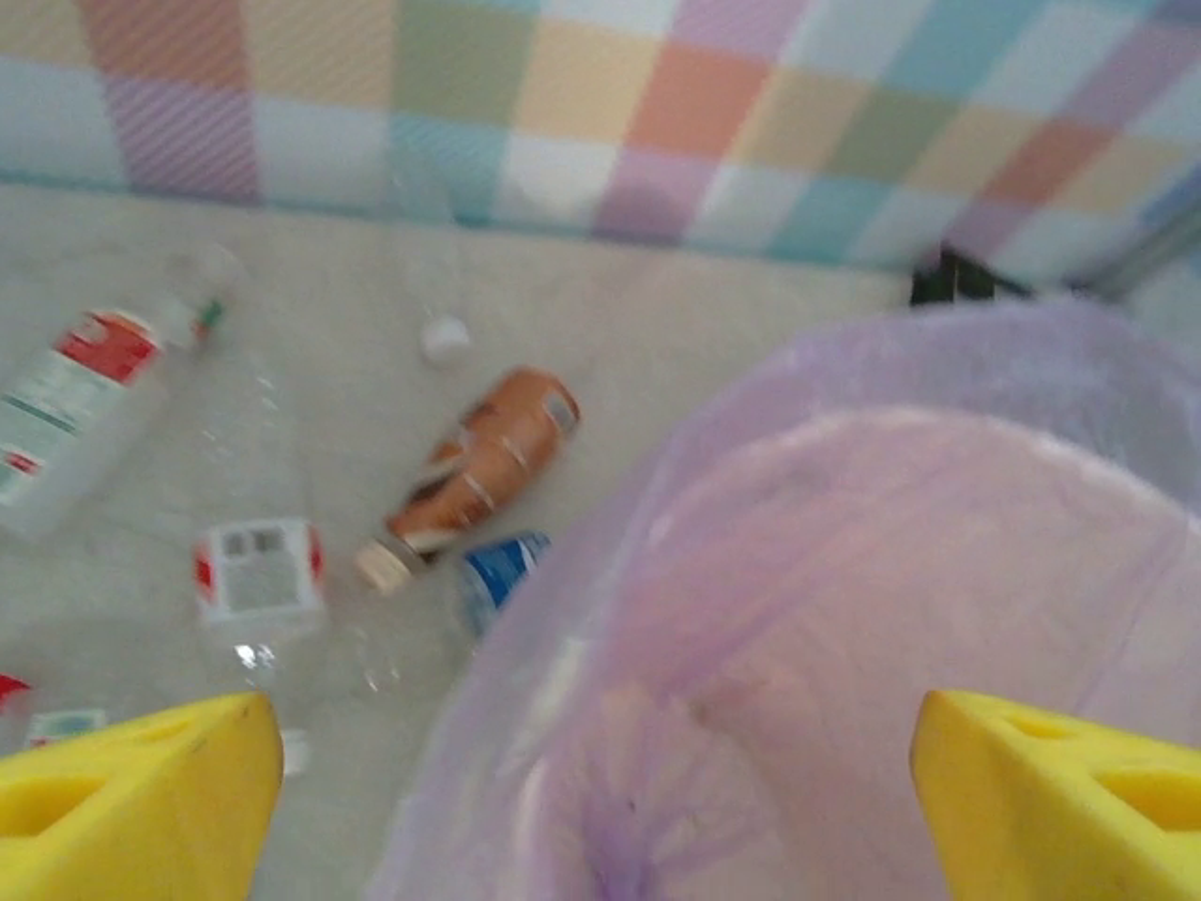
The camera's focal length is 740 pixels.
width of the brown-labelled bottle at (479, 460) (cm): 5.2
longest side of the brown-labelled bottle at (479, 460) (cm): 16.4
farther target (the table at (620, 303), the brown-labelled bottle at (479, 460)): table
